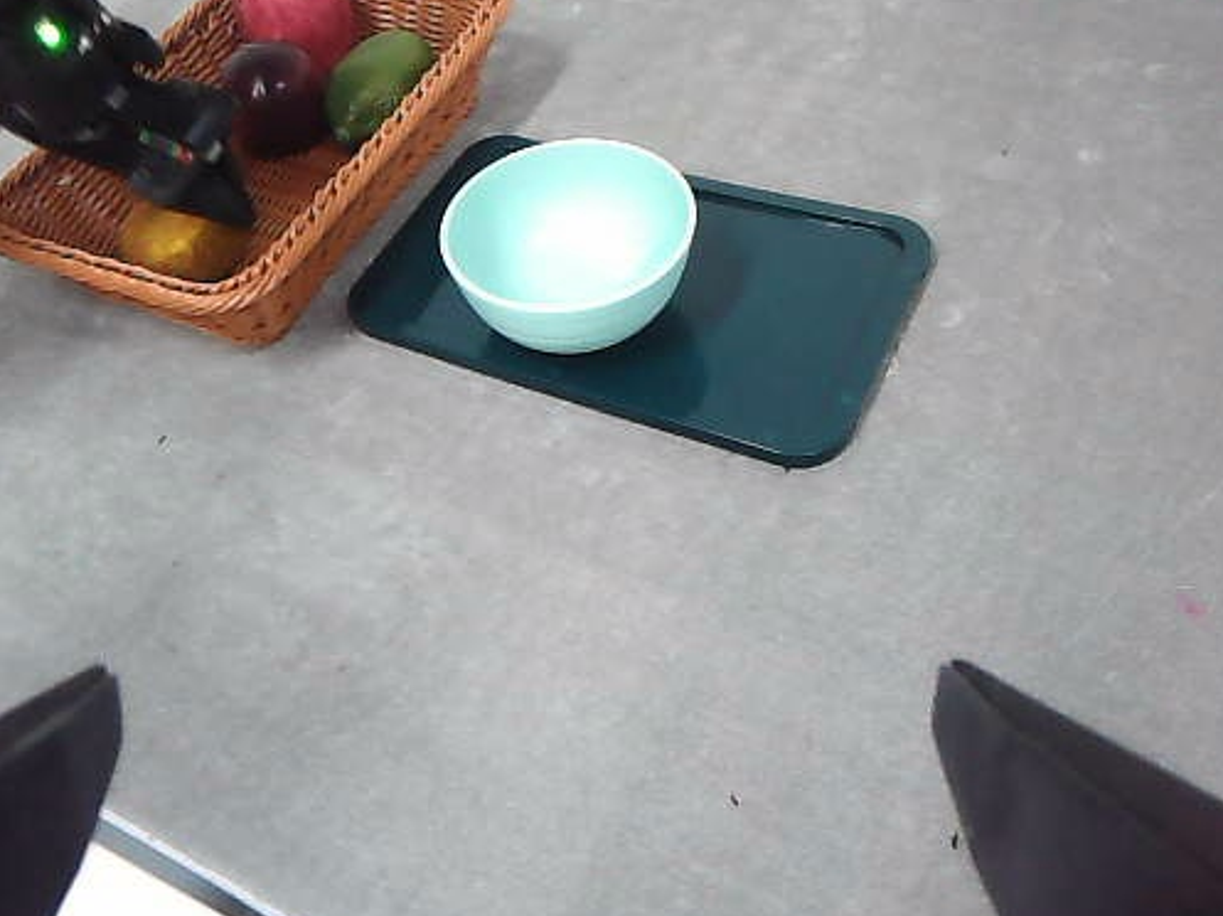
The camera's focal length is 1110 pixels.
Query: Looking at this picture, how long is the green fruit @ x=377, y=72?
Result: About 7.2 cm.
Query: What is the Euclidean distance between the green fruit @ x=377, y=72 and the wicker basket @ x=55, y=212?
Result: They're about 19.4 cm apart.
